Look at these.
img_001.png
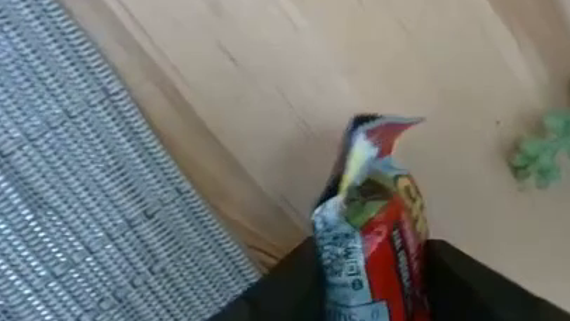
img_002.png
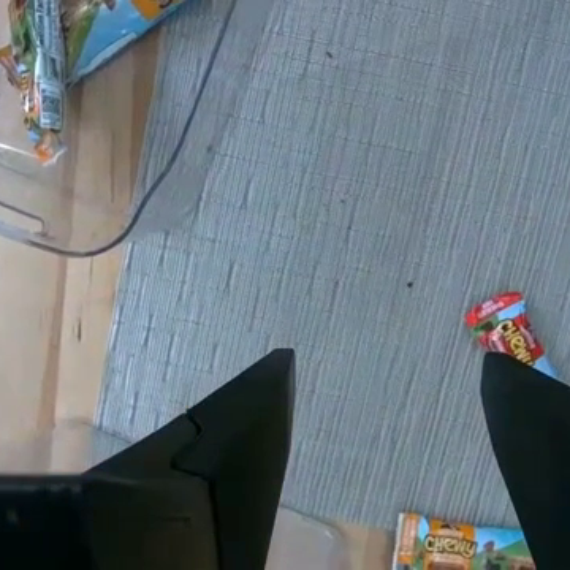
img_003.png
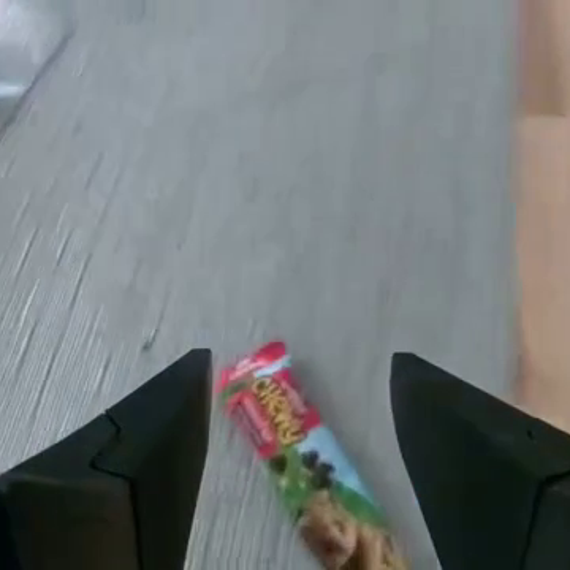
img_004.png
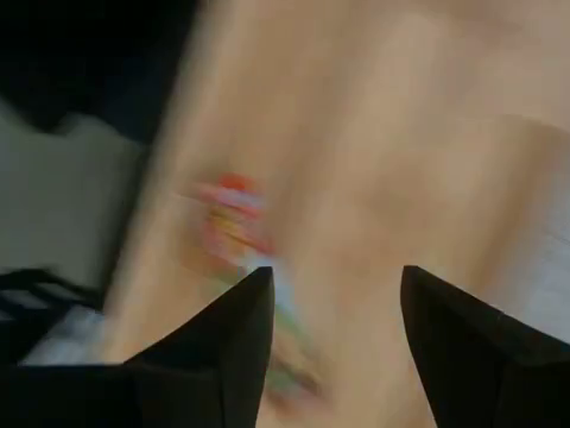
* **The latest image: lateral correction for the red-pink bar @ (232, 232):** Left.
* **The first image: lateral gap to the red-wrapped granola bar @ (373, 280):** Left by 0.4 cm.
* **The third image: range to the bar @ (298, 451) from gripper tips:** 12.9 cm.
